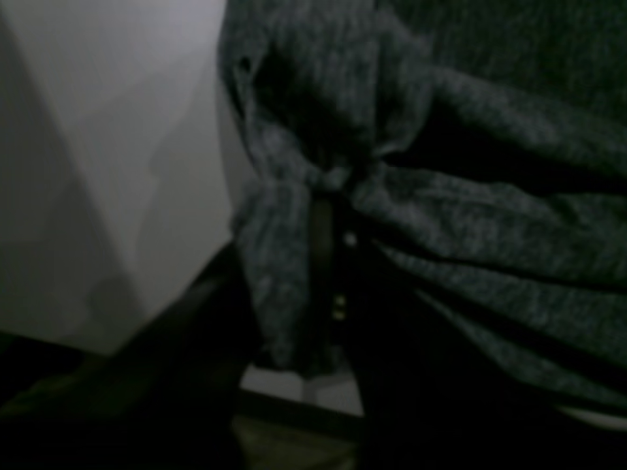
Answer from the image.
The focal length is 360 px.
What's the camera depth reading for point (183,156), in m?
About 0.140 metres.
What's the camera depth reading for point (185,193), in m?
About 0.141 metres.
What's the camera depth reading for point (615,38), in m?
About 0.132 metres.
What's the camera depth reading for point (70,213), in m?
About 0.143 metres.
What's the camera depth reading for point (581,125), in m?
About 0.131 metres.
